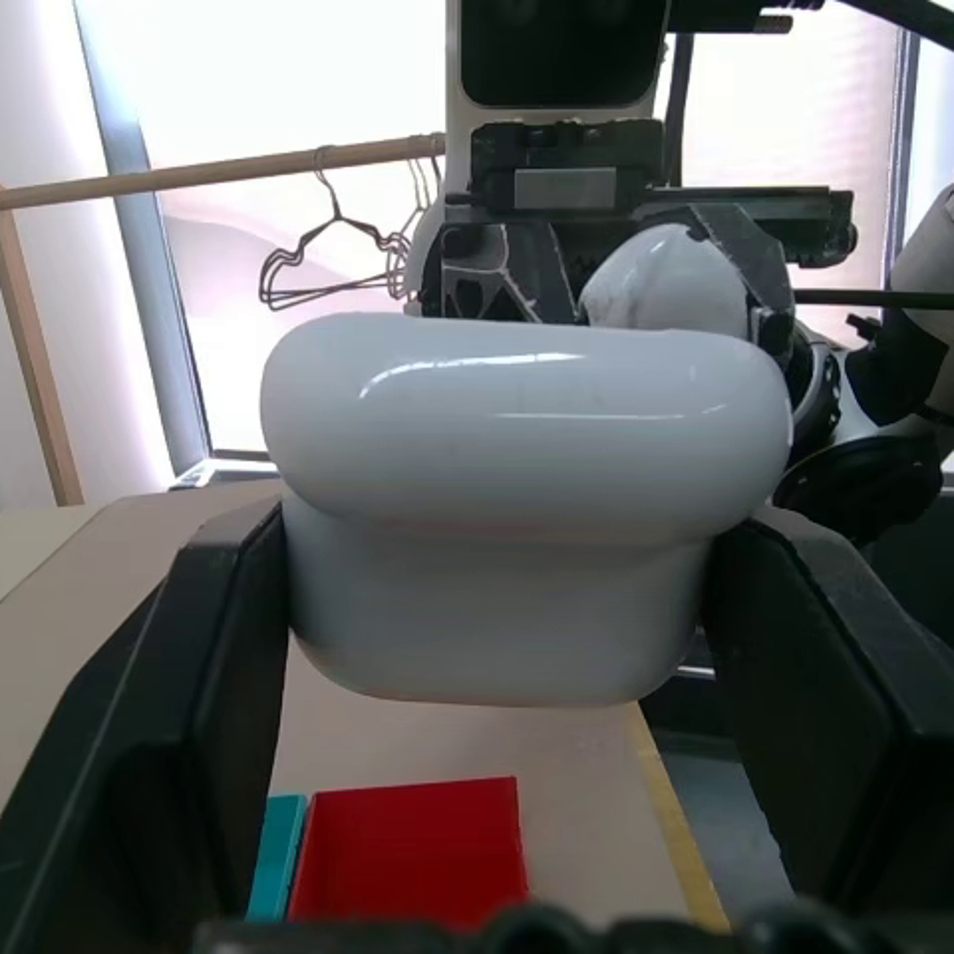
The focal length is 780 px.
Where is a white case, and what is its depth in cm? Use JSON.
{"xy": [523, 527], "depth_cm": 7.9}
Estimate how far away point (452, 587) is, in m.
0.090
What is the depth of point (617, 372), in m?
0.075
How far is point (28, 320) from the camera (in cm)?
110.8
